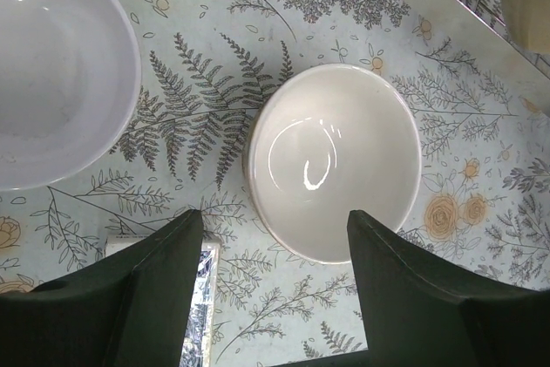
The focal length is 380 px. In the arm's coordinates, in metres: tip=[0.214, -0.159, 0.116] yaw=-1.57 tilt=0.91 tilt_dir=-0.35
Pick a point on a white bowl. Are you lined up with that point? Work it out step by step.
White bowl: pixel (25, 52)
Spot straight below the gripper: (212, 189)
Offset right in the picture ≈ -0.102 m
Offset up in the picture ≈ 0.075 m
Picture right, in the arm's axes = (cos(yaw), sin(yaw)) = (cos(-1.57), sin(-1.57)) = (0.001, -1.000)
Picture up, in the arm's axes = (-sin(yaw), cos(yaw)) = (1.000, 0.001)
Move = offset right * picture right + offset up * picture up = -0.102 * (0.001, -1.000) + 0.075 * (1.000, 0.001) = (0.075, 0.102) m
Target = tip + move = (0.214, -0.159) + (0.075, 0.102) = (0.289, -0.057) m
Distance to move = sqrt(0.075^2 + 0.102^2) = 0.127 m
Lined up (within 0.02 m)? 0.127 >= 0.02, so no
